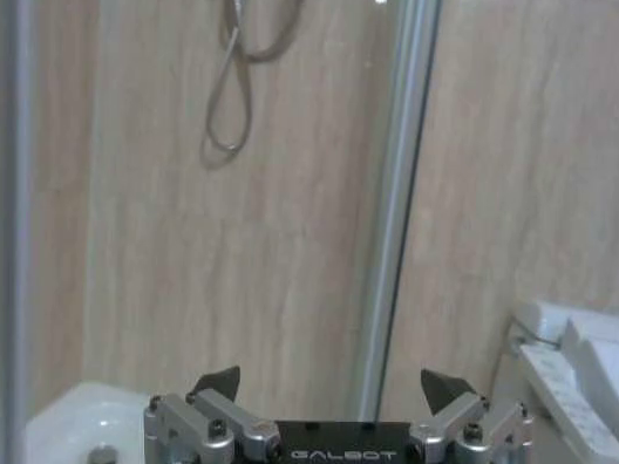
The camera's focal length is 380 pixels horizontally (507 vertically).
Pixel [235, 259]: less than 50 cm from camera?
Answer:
No
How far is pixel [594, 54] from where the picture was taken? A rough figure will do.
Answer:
108 cm
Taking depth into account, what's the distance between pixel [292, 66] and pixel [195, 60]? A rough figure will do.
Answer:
28 cm
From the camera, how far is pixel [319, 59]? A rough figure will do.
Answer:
111 cm
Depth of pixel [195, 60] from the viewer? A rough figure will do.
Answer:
113 cm
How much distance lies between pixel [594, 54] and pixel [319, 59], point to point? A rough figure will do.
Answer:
77 cm
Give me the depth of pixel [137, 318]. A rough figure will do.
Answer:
118 cm
